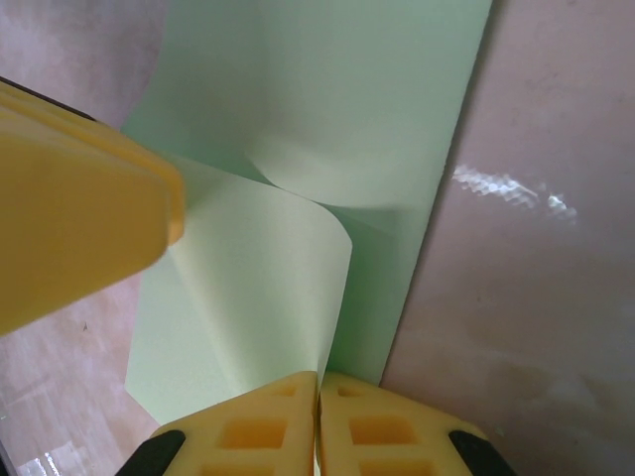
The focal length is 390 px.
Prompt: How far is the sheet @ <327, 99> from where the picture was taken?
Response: The depth of the sheet @ <327, 99> is 8.1cm.

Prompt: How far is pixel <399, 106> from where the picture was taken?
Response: The depth of pixel <399, 106> is 7.2cm.

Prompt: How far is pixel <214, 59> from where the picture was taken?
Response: The depth of pixel <214, 59> is 10.0cm.

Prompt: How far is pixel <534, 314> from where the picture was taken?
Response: The depth of pixel <534, 314> is 6.3cm.

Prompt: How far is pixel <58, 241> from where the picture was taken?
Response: The depth of pixel <58, 241> is 5.2cm.

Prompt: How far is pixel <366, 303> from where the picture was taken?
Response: The depth of pixel <366, 303> is 8.2cm.

